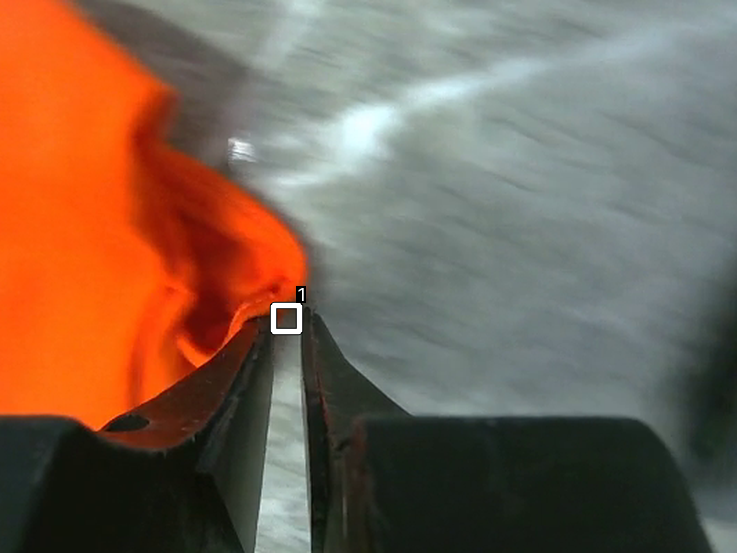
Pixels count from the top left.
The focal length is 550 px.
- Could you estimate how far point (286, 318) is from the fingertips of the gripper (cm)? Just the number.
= 0.7
